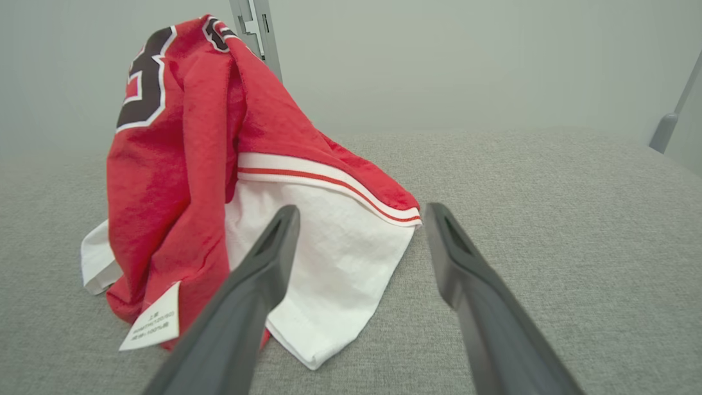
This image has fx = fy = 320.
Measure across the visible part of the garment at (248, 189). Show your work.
Physical span ≈ 20.2 cm
Edges: (110, 152), (412, 234)
Apparent span = √((412 - 110)² + (234 - 152)²) = 313 px
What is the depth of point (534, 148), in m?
0.379
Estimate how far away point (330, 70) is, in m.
0.718
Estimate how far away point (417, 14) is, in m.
0.650
